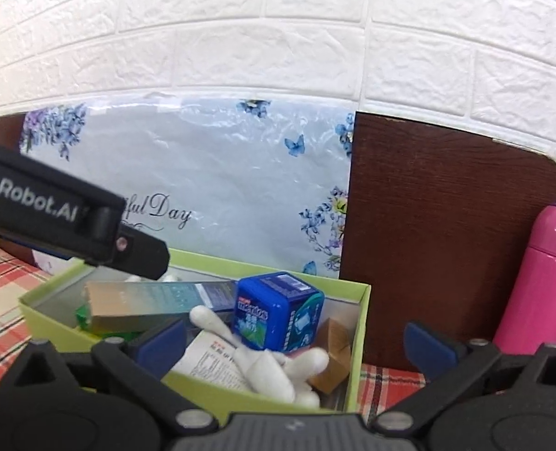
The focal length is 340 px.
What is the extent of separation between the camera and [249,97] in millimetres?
321

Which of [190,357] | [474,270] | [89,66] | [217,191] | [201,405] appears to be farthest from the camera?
[89,66]

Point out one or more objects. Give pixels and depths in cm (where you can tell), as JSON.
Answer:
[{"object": "small gold-brown box", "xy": [333, 354]}, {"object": "long teal carton", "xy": [155, 303], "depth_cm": 26.1}, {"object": "pink flask", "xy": [547, 280], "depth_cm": 20.6}, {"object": "green cardboard box", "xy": [360, 308], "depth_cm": 27.9}, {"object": "brown board", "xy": [441, 234], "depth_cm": 27.8}]

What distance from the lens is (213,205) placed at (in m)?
0.34

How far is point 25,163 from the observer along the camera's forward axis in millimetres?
65

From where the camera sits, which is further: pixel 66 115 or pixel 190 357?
pixel 66 115

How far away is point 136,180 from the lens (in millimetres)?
357

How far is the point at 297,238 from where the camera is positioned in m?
0.32

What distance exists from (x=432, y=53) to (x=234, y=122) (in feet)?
0.64

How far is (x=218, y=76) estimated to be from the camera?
0.33m

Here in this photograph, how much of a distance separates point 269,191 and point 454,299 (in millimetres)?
202

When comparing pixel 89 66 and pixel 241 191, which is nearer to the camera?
pixel 241 191

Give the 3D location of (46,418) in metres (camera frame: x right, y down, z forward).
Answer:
(-0.045, 0.036, 0.047)

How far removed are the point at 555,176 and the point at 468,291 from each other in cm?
13.9

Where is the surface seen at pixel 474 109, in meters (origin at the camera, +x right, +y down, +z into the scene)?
(0.176, -0.108, 0.261)

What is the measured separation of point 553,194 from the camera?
9.29 inches

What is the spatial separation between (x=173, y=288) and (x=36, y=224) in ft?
0.74

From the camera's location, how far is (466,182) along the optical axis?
261 mm
